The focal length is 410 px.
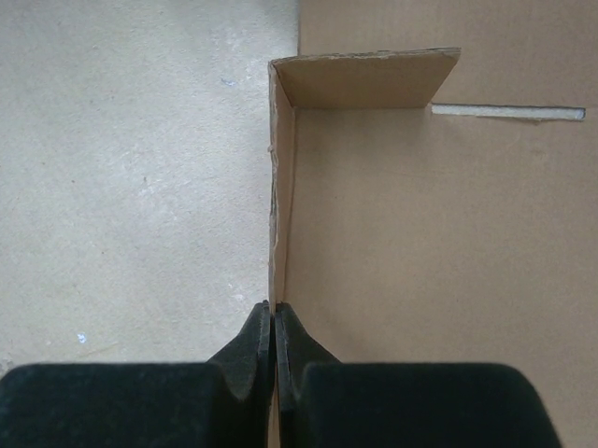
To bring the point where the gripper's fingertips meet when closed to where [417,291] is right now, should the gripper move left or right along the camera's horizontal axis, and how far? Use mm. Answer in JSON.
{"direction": "right", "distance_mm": 62}

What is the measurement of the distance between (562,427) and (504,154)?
12.2 cm

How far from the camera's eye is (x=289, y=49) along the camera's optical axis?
0.187 meters

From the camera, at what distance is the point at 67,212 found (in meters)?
0.208

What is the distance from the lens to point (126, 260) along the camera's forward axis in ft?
0.671

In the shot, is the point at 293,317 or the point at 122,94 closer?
the point at 293,317

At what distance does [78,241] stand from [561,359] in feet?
0.776

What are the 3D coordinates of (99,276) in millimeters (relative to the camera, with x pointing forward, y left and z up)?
(207, 105, -28)

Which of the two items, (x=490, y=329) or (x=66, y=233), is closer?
(x=490, y=329)

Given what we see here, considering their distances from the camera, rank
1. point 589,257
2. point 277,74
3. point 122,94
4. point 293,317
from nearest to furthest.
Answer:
point 293,317 < point 277,74 < point 589,257 < point 122,94

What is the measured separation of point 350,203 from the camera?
0.186 m

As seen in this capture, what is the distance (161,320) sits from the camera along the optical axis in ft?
0.669

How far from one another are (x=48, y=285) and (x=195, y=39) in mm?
151

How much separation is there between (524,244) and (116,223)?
19.3cm

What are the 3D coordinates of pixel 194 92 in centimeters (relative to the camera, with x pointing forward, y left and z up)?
(19.4, 5.1, 6.3)

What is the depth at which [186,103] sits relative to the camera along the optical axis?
0.195 meters

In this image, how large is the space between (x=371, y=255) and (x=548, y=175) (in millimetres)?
81

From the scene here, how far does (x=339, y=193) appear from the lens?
7.35 inches

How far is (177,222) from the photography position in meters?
0.199

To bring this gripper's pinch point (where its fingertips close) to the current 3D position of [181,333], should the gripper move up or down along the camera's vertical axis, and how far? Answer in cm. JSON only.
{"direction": "down", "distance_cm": 2.8}

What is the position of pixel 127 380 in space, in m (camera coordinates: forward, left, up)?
(0.033, 0.014, -0.013)

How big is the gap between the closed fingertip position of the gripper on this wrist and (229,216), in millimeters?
63

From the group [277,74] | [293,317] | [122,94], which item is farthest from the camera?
[122,94]

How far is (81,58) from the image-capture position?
20.1cm

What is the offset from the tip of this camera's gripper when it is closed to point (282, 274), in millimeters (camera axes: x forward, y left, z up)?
(38, -1, 5)

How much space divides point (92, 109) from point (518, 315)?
0.225 meters

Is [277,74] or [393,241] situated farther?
[393,241]
